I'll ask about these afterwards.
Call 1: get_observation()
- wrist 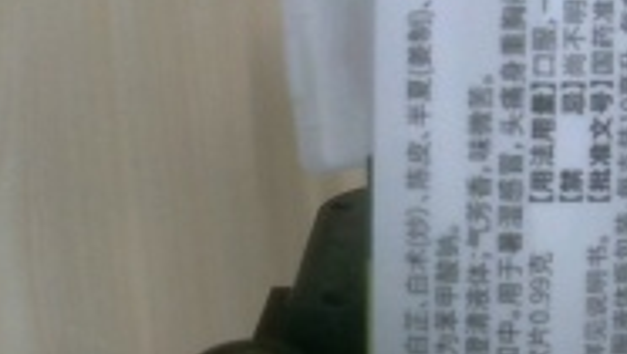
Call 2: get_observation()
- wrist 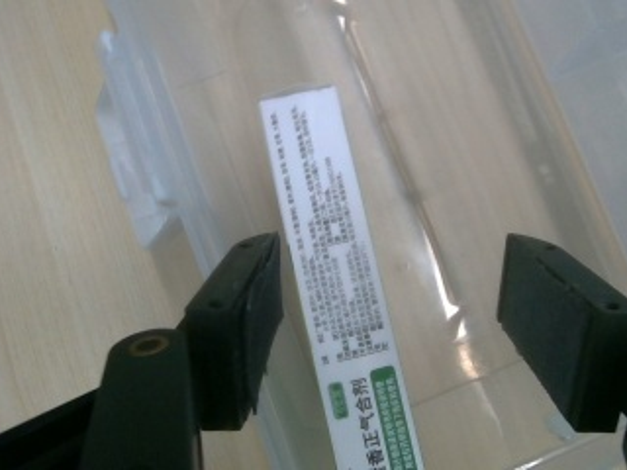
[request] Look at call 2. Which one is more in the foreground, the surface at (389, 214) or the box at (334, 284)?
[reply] The box at (334, 284).
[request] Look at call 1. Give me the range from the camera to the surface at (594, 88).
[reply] 6.8 centimetres.
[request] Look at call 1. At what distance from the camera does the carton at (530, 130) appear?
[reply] 6.9 centimetres.
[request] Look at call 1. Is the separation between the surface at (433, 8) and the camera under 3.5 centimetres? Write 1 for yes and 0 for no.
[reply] 0
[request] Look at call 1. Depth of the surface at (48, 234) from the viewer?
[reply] 29.1 centimetres.
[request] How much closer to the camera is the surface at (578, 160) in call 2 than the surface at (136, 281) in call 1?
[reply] 5.4 centimetres.
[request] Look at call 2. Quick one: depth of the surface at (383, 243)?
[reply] 23.9 centimetres.
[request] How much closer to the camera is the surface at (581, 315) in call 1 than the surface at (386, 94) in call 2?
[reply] 17.7 centimetres.
